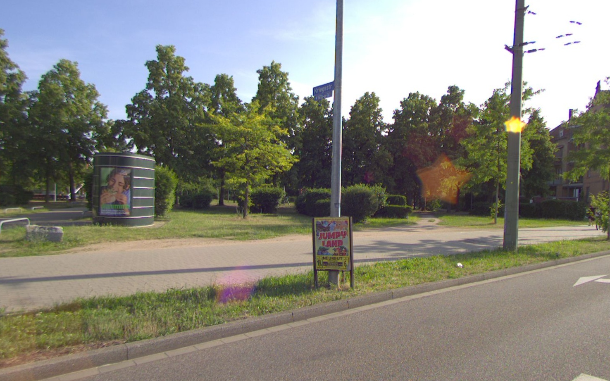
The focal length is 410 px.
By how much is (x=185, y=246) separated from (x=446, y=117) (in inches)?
1473

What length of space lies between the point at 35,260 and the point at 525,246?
1343cm

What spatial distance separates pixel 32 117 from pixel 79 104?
6.76 meters

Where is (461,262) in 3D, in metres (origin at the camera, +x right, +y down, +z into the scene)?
(3.60, 1.59, 9.34)

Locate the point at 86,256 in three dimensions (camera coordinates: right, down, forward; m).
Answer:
(-4.50, 1.32, 8.46)

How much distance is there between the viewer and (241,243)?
11646mm

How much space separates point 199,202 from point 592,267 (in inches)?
1073

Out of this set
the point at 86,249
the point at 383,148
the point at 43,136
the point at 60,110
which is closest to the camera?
the point at 86,249

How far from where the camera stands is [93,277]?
6.71m

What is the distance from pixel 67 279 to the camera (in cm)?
649

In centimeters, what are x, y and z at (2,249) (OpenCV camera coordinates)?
(-669, 126, 911)

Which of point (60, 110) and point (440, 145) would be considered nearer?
point (60, 110)

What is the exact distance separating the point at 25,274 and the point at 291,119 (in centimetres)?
3171

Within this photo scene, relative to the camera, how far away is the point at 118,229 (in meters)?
13.7

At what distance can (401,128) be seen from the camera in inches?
1621

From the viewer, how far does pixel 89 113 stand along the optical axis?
3992 centimetres

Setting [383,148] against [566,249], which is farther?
[383,148]

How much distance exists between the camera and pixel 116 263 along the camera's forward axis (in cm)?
787

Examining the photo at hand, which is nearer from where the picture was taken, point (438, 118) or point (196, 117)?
point (196, 117)

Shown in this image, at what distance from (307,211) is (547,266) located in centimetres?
2203

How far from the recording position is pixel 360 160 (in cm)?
4006

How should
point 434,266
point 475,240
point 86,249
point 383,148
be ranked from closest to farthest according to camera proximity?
point 434,266, point 86,249, point 475,240, point 383,148

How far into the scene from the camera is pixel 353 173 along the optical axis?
157ft
